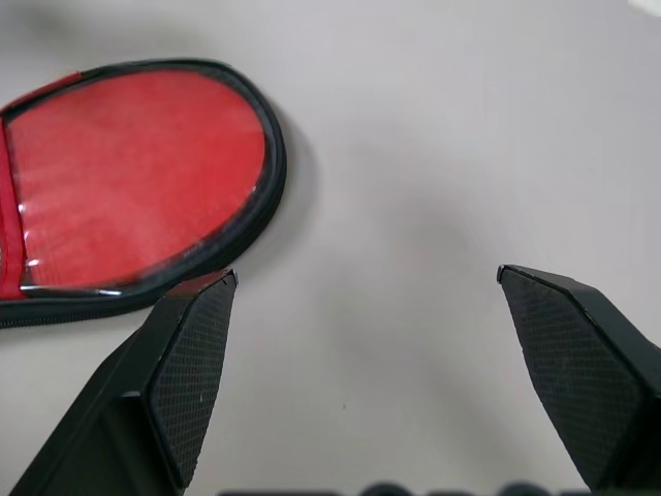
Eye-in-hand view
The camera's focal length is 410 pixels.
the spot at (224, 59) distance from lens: 30.9 cm
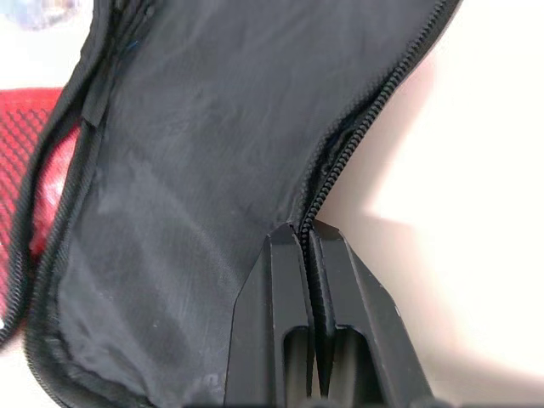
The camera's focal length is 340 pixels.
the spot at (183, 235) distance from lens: 11.3 cm
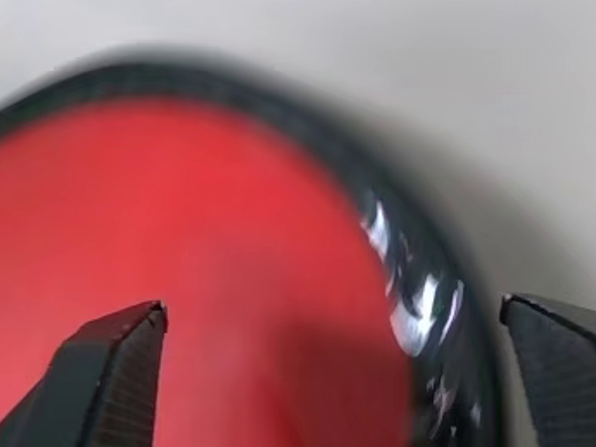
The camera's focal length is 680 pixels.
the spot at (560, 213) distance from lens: 14.4 cm
